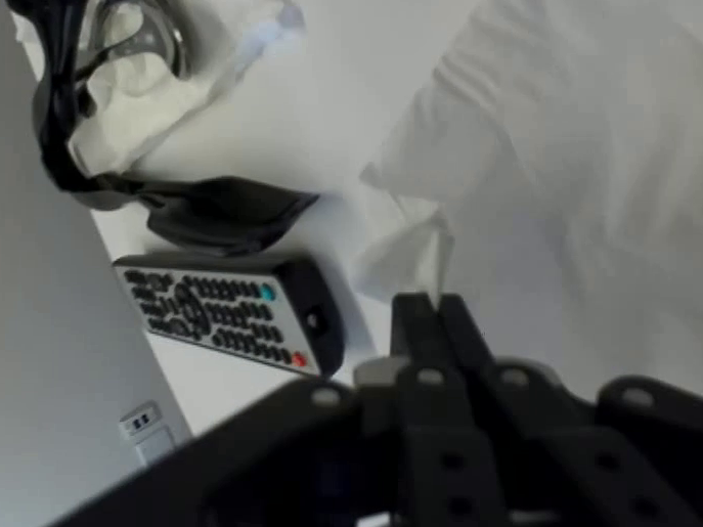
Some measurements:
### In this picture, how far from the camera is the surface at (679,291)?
0.182 meters

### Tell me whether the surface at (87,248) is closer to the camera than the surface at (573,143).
No

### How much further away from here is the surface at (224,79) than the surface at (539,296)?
0.076 meters

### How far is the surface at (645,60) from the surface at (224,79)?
0.170 meters

